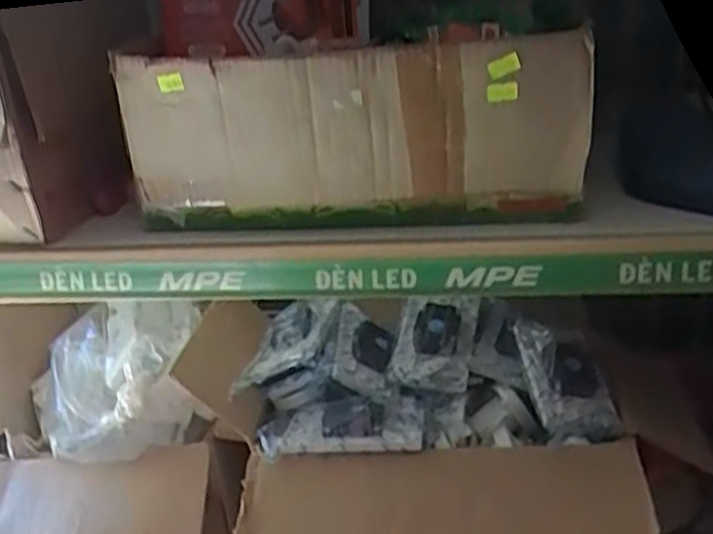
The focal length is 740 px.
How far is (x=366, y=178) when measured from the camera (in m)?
0.591

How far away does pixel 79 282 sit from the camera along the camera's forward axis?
61.1cm

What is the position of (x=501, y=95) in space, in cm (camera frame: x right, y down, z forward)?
(10.7, -12.7, 55.0)

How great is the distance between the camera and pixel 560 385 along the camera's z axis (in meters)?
0.648

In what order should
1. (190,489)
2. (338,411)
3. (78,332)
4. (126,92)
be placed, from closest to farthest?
(126,92)
(338,411)
(190,489)
(78,332)

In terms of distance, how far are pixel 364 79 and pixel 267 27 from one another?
0.472ft

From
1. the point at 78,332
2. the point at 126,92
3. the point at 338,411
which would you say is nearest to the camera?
the point at 126,92

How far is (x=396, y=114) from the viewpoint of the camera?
22.11 inches

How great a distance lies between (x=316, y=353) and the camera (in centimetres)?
67.3

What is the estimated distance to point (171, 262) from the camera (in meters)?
0.598

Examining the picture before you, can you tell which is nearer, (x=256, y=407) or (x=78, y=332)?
(x=256, y=407)

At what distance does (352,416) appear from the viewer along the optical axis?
24.79 inches

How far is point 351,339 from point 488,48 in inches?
12.25

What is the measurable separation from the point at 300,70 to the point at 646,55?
457 mm

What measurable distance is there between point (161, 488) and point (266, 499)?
0.239m

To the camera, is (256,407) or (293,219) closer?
(293,219)

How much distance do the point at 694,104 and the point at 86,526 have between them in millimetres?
755

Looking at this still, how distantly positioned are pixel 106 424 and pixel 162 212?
0.853 ft

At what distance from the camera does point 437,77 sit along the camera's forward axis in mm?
544

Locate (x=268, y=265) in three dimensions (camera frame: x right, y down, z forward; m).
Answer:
(-0.071, -0.001, 0.593)

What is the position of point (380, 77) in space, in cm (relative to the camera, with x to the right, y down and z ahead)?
(1.7, -13.9, 54.3)

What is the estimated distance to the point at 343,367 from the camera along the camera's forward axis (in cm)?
68.0

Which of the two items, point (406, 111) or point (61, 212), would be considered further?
point (61, 212)
